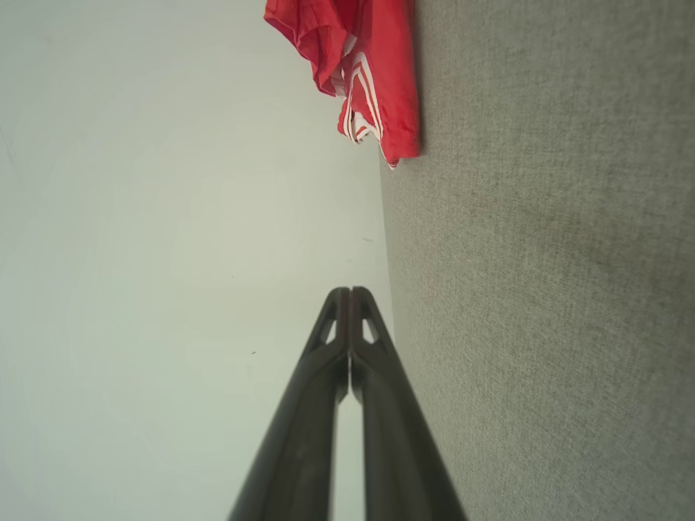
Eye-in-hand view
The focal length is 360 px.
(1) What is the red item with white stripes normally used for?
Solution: It is normally worn as clothing.
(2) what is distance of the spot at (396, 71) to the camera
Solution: About 0.189 m.
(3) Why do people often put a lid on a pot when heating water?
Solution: A lid keeps heat in, so the water boils sooner.
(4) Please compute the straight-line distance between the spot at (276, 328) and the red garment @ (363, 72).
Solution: About 0.478 m.
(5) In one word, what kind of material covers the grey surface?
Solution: Fabric
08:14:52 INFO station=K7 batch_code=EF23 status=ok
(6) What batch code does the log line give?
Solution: EF23
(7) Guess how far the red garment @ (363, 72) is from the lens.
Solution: About 0.227 m.
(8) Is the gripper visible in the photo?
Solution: Yes, the gripper's two dark fingers are visible.
